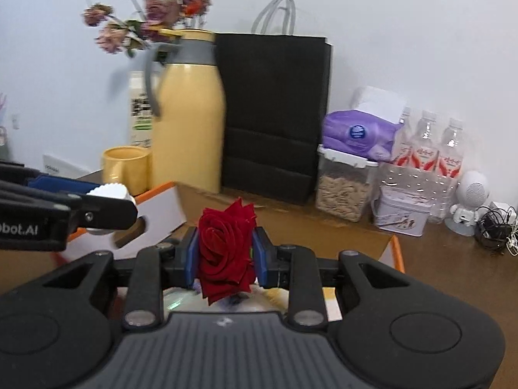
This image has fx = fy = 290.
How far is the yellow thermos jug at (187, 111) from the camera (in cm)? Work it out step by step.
Real span ≈ 12.9 cm
Endpoints: (152, 114), (225, 108)
Span in pixels = √((225 − 152)² + (114 − 108)²) = 73 px
Distance = focal length × real span / span in pixels = 290 × 12.9 / 73 = 51.2 cm
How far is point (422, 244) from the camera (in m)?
0.419
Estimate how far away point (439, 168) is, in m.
0.465
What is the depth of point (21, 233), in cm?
8.6
